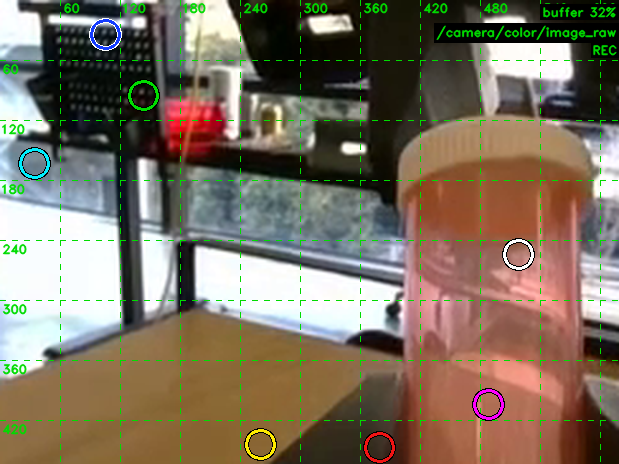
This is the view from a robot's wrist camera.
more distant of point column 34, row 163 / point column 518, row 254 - Point column 34, row 163.
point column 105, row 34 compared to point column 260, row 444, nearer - Point column 260, row 444.
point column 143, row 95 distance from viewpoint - 8.2 feet.
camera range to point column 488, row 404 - 0.3 feet.
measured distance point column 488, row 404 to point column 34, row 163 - 16.7 feet.
